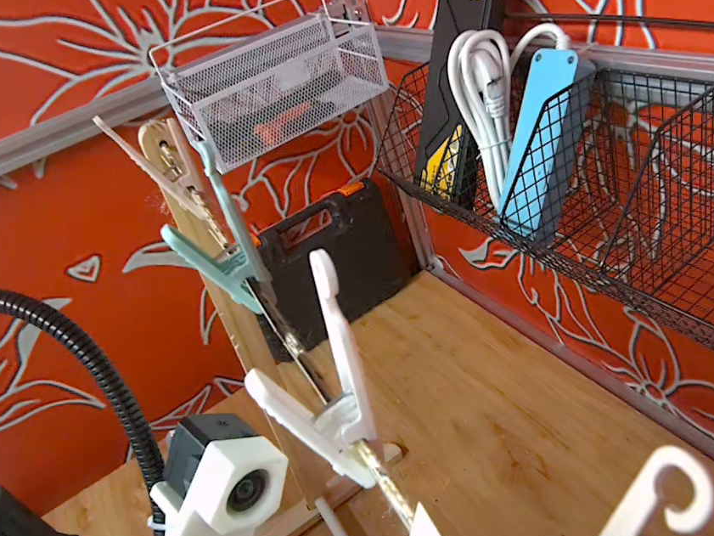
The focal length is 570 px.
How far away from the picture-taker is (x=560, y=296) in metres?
0.76

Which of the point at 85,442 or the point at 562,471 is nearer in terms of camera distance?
the point at 562,471

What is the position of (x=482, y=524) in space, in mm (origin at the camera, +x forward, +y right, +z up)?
(610, 142, -265)

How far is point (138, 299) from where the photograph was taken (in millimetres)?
893

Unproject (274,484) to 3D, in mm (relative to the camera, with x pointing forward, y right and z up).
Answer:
(259, -34, -90)

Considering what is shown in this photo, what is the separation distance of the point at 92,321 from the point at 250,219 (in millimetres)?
255

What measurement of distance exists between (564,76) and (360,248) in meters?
0.53

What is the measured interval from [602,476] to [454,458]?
179mm

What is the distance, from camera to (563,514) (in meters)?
0.58

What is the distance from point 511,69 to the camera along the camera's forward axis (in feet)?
1.71

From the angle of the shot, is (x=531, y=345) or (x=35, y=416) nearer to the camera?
(x=531, y=345)

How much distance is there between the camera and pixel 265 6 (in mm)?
840

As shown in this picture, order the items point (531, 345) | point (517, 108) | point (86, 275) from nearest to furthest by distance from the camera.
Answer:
point (517, 108)
point (531, 345)
point (86, 275)

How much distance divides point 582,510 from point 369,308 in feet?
1.66

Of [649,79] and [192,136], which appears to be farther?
[192,136]

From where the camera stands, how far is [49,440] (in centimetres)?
90.0

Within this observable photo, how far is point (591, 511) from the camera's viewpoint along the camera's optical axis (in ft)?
1.88

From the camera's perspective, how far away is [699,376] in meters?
0.58

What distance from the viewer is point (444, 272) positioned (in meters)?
1.03

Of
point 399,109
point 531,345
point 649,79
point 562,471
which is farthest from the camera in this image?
point 399,109

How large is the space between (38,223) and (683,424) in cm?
84.0

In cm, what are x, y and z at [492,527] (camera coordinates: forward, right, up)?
(60.3, 15.2, -26.6)

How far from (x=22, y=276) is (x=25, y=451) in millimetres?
248
